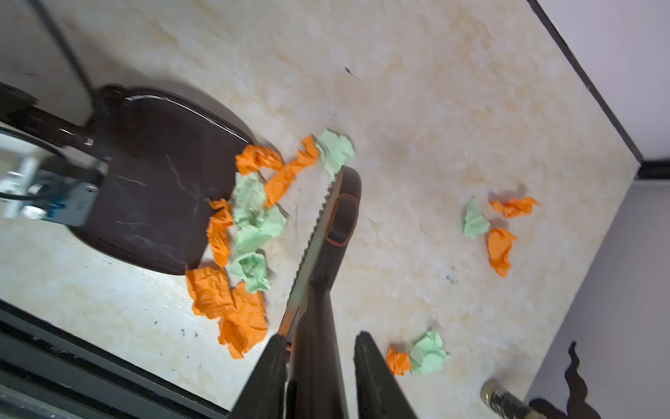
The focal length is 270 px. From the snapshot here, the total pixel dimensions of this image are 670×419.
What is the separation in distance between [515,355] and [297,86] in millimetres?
543

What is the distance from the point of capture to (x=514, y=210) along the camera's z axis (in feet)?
1.437

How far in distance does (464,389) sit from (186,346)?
1.397 ft

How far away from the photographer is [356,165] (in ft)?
1.177

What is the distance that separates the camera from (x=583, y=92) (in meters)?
0.493

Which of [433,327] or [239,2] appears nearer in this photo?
[239,2]

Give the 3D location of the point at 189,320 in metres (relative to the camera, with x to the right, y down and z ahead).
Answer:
(-0.170, 0.119, 0.308)

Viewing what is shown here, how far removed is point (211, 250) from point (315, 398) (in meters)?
0.279

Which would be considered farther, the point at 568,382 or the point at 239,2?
the point at 568,382

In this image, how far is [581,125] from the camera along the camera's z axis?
500mm

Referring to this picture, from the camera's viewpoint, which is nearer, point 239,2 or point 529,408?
point 239,2

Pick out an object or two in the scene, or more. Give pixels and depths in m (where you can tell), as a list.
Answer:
- glossy dark brown plastic dustpan (156,182): 0.280 m
- beige marbled table (425,71): 0.381 m
- toothed dark brown brush (323,236)

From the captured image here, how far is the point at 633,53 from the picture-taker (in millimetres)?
463

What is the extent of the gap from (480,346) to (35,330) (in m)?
0.581

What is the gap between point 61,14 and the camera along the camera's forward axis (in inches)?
9.35

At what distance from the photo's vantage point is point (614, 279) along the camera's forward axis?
56.4cm

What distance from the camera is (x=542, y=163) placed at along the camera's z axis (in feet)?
1.556

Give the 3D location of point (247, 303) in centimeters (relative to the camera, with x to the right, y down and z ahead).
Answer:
(-10.4, 10.2, 31.7)
